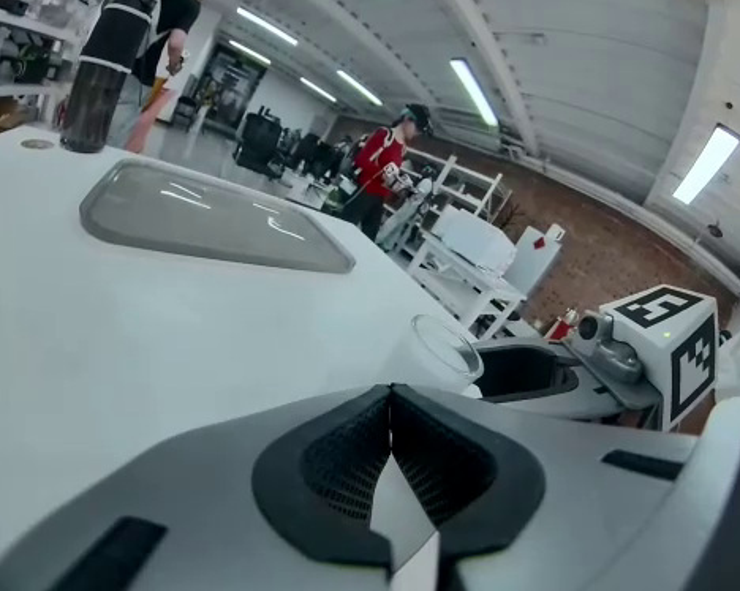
1. The point at (612, 269) is how far from the camera? Roughly is fine. Tell me briefly.
It's about 2.4 m away.
2. Which of these is closer to the viewer: the point at (562, 308) or the point at (307, 117)? Tell me briefly.
The point at (562, 308) is in front.
3. Can you tell me which is farther away, the point at (258, 313) or the point at (588, 166)? Tell me briefly.
The point at (588, 166), by depth.
4. Is the point at (604, 163) at less than 5 m from the camera?
Yes
5. What's the range from the camera to the point at (471, 225)? Roughly is fine. Tell me briefly.
Its depth is about 1.4 m.
6. What's the 3D distance the point at (604, 163) to the point at (612, 269)? Roughly is fine. Tell me briefly.
Roughly 1.5 m.
